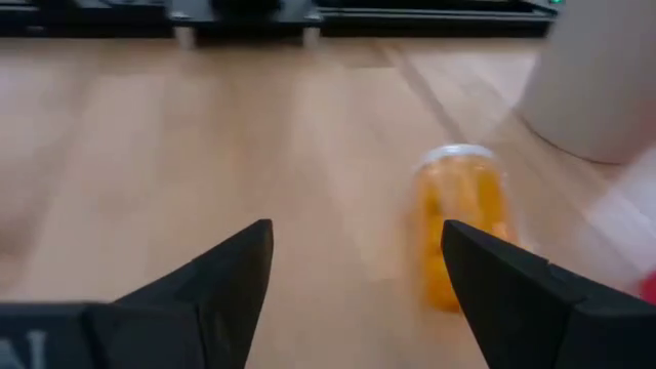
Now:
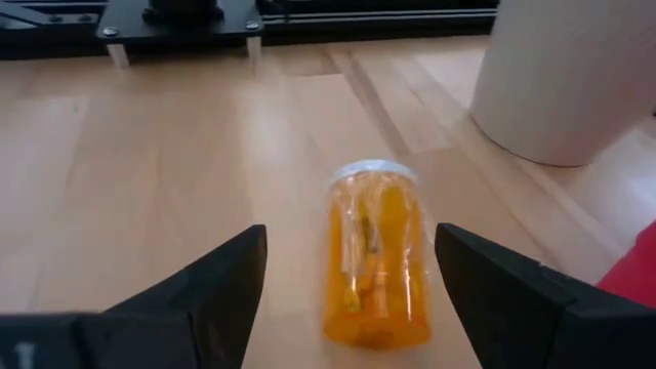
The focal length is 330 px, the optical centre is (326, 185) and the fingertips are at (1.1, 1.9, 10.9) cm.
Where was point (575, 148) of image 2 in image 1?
[624, 146]
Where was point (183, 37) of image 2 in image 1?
[248, 24]
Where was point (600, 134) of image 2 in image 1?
[649, 134]
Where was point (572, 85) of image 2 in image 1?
[630, 85]
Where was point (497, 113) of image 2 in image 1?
[548, 108]
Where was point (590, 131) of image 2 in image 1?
[641, 130]
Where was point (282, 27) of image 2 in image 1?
[336, 19]
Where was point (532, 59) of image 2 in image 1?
[593, 60]
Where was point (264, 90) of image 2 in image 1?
[323, 79]
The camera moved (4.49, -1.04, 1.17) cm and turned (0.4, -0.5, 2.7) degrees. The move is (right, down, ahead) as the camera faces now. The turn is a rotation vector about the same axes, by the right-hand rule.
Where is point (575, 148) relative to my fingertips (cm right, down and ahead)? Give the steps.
In image 1: (624, 146)
Lens distortion: small
Corrected for the turn = (624, 146) rotated by (-0.4, 0.5, -2.7) degrees = (627, 134)
Shift in x = 627 - 575 = 52 px
Pixels from centre = 627 - 326 = 301 px
Depth = (focal length * move right - pixels from centre * move ahead) / shift = (330 * 4.49 - 301 * 1.17) / 52 = (1481.7 - 352.17) / 52 = 1129.53 / 52 = 21.7 cm
Right of the camera ~ 16.6 cm
Down from the camera ~ -2.5 cm
From the fingertips = (right, down, depth) - fingertips = (16.6, -2.5, 21.7) - (1.1, 1.9, 10.9) = (15.5, -4.4, 10.8) cm
Would closing now pinch that exact spot? no
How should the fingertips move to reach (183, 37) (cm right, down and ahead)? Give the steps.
In image 1: (248, 24)
Lens distortion: small
Corrected for the turn = (248, 24) rotated by (-0.4, 0.5, -2.7) degrees = (244, 31)
Shift in x = 244 - 183 = 61 px
Pixels from centre = 244 - 326 = -82 px
Depth = (focal length * move right - pixels from centre * move ahead) / shift = (330 * 4.49 - (-82) * 1.17) / 61 = (1481.7 - (-95.94)) / 61 = 1577.64 / 61 = 25.9 cm
Right of the camera ~ -11.3 cm
Down from the camera ~ -11.8 cm
From the fingertips = (right, down, depth) - fingertips = (-11.3, -11.8, 25.9) - (1.1, 1.9, 10.9) = (-12.4, -13.7, 15.0) cm
Would closing now pinch that exact spot? no
